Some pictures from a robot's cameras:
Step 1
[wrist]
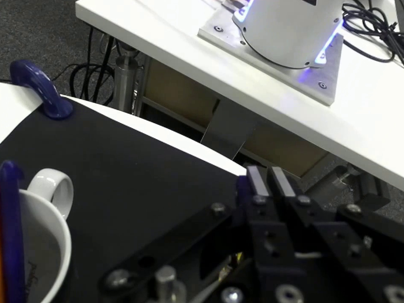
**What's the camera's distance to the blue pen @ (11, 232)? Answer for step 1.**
183 millimetres.

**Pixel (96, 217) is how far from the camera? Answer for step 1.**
292 millimetres.

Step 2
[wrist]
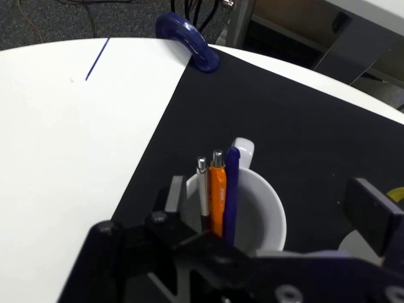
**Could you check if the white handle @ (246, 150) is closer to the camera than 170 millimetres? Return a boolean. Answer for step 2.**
False

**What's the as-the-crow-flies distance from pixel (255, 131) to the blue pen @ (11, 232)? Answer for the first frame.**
610 millimetres.

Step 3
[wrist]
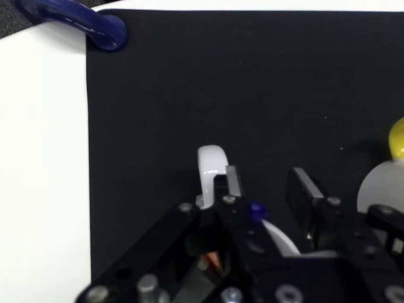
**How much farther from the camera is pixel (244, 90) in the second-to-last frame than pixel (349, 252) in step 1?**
270 millimetres.

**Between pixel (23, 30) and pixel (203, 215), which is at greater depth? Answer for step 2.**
Pixel (23, 30).

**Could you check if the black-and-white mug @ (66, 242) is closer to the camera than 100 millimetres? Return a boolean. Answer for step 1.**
False

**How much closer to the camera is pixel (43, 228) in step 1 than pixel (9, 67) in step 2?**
150 millimetres.

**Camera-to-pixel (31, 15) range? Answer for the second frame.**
1210 millimetres.

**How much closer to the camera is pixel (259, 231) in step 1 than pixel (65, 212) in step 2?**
214 millimetres.

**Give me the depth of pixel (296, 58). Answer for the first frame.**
477 millimetres.

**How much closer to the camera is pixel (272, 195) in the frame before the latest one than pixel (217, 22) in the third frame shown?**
36 millimetres.

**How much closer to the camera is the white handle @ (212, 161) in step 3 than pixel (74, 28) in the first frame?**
1342 millimetres.

